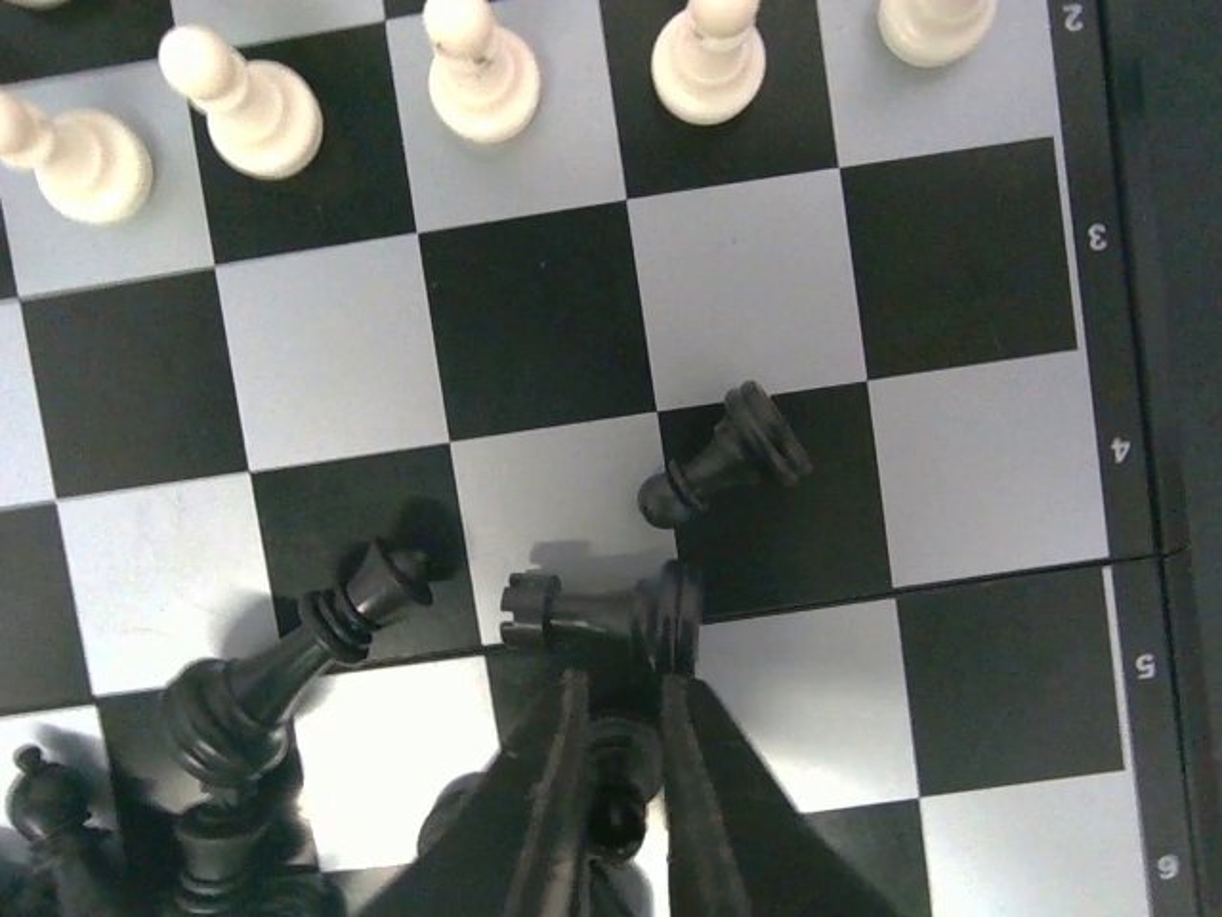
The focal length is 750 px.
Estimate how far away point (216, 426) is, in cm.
11.4
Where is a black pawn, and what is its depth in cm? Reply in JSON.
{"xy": [753, 447], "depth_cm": 10.0}
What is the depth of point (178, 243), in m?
0.112
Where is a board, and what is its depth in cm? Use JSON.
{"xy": [430, 342], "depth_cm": 11.2}
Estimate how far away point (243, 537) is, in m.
0.114
